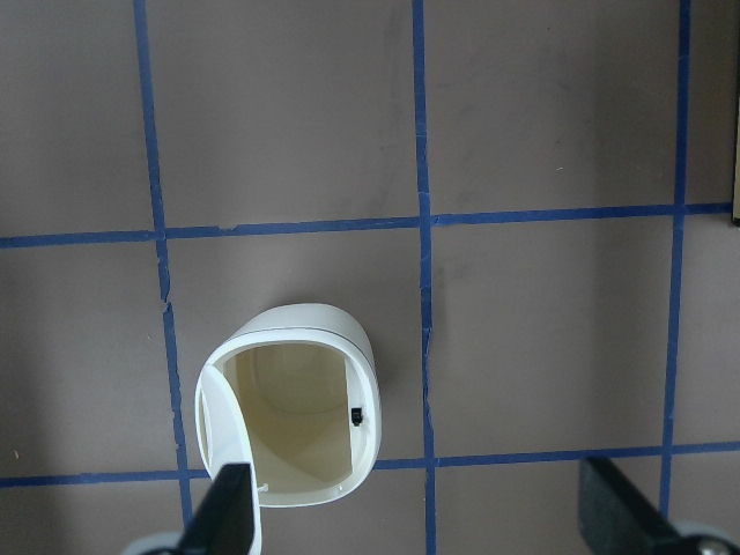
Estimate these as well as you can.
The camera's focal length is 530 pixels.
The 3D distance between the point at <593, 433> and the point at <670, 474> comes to 4 inches.
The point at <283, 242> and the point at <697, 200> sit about 15 inches from each other.
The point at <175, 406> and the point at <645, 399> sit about 18 inches from each other.
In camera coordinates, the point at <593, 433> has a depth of 21 inches.
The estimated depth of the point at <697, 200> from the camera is 19 inches.
